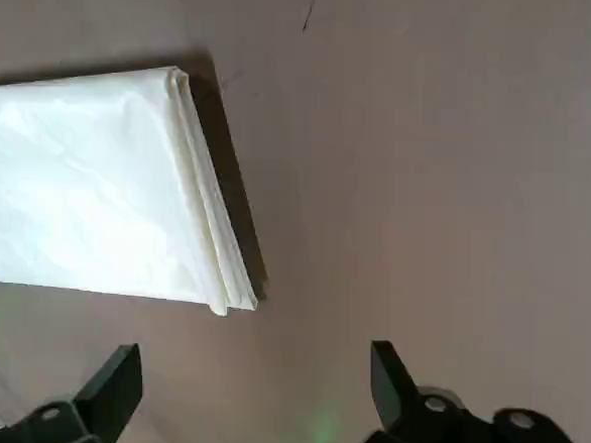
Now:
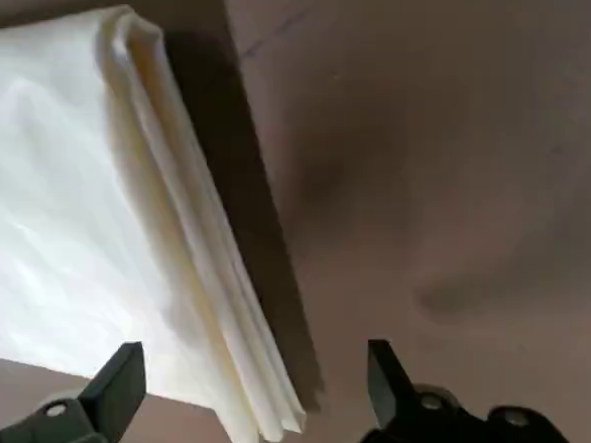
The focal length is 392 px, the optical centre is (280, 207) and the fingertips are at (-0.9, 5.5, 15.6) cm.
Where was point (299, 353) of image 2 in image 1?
[251, 258]
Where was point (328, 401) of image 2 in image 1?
[271, 293]
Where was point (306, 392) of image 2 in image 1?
[256, 283]
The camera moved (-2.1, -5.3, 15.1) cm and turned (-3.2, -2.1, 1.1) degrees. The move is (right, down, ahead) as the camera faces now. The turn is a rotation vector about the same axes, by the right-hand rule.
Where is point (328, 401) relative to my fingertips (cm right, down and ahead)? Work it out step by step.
In image 1: (271, 293)
Lens distortion: small
Without the rotation = (271, 293) rotated by (3.2, 2.1, -1.1) degrees = (287, 270)
Parallax in y = 270 − 401 = -131 px
Pixels from centre = 270 − 207 = 63 px
Depth = (focal length × move down − pixels from centre × move ahead) ÷ parallax = (392 × (-5.3) − 63 × 15.1) ÷ (-131) = (-2077.6 − 951.3) ÷ (-131) = -3028.9 ÷ (-131) = 23.1 cm
Right of the camera = (x − centre x) × depth ÷ focal length = (328 − 280) × 23.1 ÷ 392 = 2.8 cm
Down from the camera = (y − centre y) × depth ÷ focal length = (401 − 207) × 23.1 ÷ 392 = 11.4 cm
From the fingertips = (right, down, depth) − fingertips = (2.8, 11.4, 23.1) − (-0.9, 5.5, 15.6) = (3.7, 5.9, 7.5) cm
Is that point where the fingertips would close? no
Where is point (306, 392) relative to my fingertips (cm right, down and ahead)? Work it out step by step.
In image 1: (256, 283)
Lens distortion: small
Without the rotation = (256, 283) rotated by (3.2, 2.1, -1.1) degrees = (272, 261)
Parallax in y = 261 − 392 = -131 px
Pixels from centre = 261 − 207 = 54 px
Depth = (focal length × move down − pixels from centre × move ahead) ÷ parallax = (392 × (-5.3) − 54 × 15.1) ÷ (-131) = (-2077.6 − 815.4) ÷ (-131) = -2893 ÷ (-131) = 22.1 cm
Right of the camera = (x − centre x) × depth ÷ focal length = (306 − 280) × 22.1 ÷ 392 = 1.5 cm
Down from the camera = (y − centre y) × depth ÷ focal length = (392 − 207) × 22.1 ÷ 392 = 10.4 cm
From the fingertips = (right, down, depth) − fingertips = (1.5, 10.4, 22.1) − (-0.9, 5.5, 15.6) = (2.4, 4.9, 6.5) cm
Is that point where the fingertips would close? no
